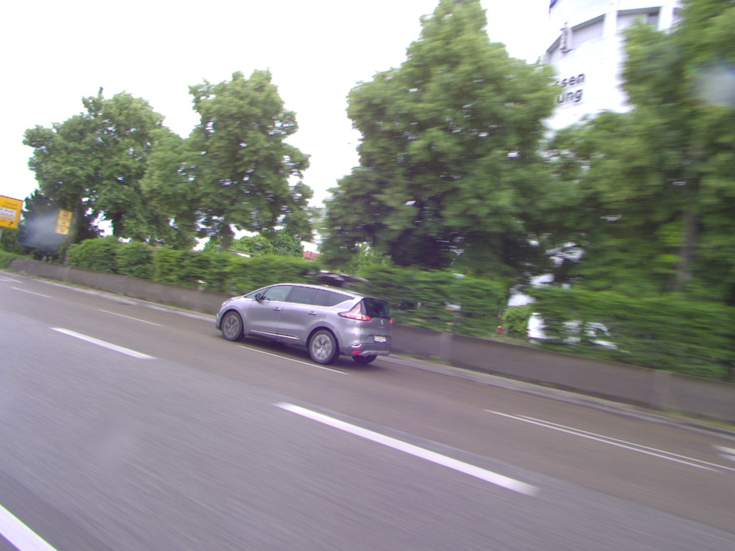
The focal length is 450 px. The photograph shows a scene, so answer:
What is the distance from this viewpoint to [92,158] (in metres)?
24.8

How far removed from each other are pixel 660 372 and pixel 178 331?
11.5 meters

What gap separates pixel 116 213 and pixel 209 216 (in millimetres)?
5686

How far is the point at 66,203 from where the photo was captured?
29161 millimetres

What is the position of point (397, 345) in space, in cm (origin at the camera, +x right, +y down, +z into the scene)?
(66, 149, 997)

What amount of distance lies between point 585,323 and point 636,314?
1133 mm

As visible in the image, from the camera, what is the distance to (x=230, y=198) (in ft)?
67.1

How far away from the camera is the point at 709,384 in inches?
369

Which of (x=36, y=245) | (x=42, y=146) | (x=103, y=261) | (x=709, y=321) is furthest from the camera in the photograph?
(x=36, y=245)

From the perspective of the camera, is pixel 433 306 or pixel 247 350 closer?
pixel 247 350

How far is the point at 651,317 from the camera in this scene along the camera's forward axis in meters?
10.4

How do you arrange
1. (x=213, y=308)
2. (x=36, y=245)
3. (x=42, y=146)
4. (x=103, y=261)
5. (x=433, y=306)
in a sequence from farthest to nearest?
(x=36, y=245) → (x=42, y=146) → (x=103, y=261) → (x=213, y=308) → (x=433, y=306)

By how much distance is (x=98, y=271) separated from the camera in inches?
878

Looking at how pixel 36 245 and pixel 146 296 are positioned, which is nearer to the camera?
pixel 146 296

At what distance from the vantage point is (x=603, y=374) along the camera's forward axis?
10.3 m

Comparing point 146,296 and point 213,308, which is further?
point 146,296

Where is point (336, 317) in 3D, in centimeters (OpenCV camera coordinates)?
(-67, 87, 965)

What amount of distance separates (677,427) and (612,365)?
1.77 m

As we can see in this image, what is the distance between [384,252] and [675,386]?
9.12 meters

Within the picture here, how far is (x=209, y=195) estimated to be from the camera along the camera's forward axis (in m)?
19.8

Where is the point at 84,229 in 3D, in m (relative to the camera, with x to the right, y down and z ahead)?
(-18.07, -2.82, 29.26)

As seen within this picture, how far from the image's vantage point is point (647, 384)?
32.4 feet

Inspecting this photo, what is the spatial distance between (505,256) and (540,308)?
18.1ft
